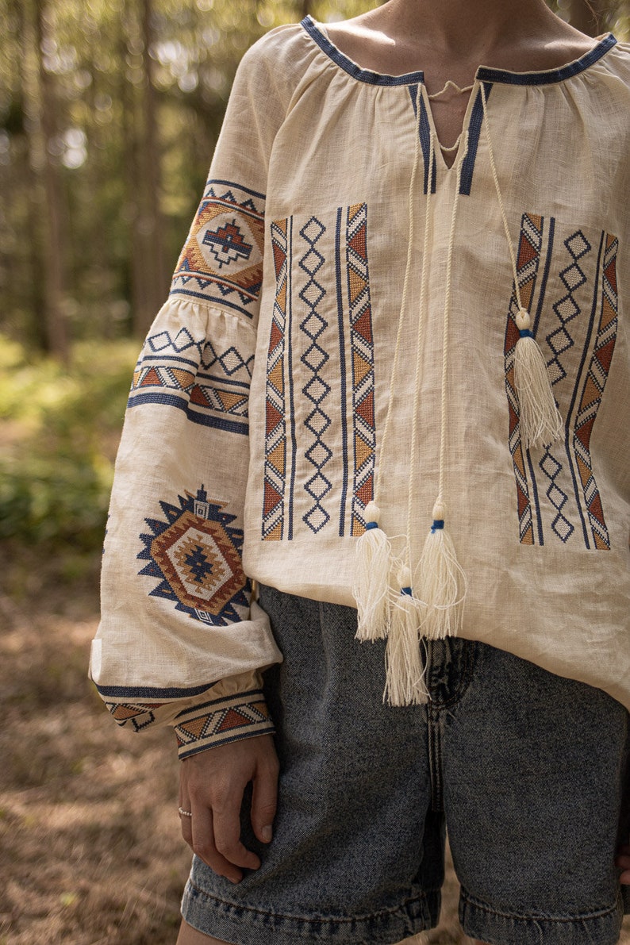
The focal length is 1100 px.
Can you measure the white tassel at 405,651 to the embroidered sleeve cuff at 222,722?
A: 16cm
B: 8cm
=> A
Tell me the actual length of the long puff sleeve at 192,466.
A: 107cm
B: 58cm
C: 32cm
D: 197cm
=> B
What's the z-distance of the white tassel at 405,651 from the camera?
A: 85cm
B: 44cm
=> A
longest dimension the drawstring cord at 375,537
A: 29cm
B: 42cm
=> B
